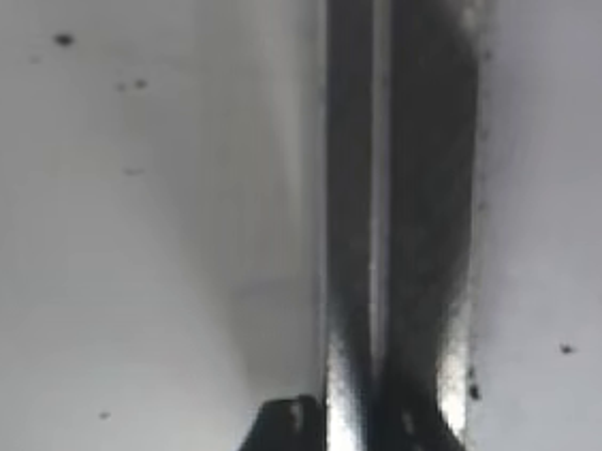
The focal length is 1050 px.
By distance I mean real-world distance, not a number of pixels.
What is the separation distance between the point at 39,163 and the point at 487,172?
49mm

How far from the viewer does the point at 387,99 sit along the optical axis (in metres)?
0.113

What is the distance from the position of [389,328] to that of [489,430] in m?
0.019

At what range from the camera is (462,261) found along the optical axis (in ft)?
0.393

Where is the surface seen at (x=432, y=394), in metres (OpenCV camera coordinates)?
(0.016, 0.020, 0.125)

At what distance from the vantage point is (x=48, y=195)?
11.7 centimetres

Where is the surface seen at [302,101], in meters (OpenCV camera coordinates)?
(0.000, -0.013, 0.113)

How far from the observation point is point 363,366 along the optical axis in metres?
0.124

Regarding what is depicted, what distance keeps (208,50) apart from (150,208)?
0.019m

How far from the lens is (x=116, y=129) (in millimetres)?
114

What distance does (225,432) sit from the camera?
0.424ft

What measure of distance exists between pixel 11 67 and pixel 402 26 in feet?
0.136

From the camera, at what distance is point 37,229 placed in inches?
4.68

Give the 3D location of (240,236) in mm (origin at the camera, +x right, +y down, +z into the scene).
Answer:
(-7, 1, 119)

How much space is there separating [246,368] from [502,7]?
0.168 feet

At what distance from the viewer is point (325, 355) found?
4.91 inches

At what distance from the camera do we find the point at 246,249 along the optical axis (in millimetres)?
120

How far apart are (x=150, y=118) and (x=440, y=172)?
0.106ft
